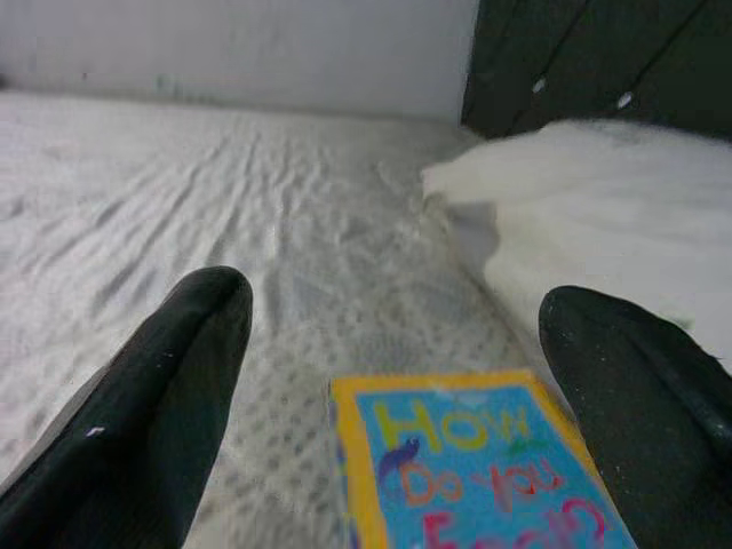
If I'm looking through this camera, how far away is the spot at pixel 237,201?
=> 658 mm
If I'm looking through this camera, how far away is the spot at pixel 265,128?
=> 1090 mm
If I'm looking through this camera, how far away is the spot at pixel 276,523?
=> 245 mm
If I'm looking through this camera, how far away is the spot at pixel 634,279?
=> 286 mm
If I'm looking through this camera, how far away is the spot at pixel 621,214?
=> 334 mm
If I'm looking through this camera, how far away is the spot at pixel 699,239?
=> 284 mm
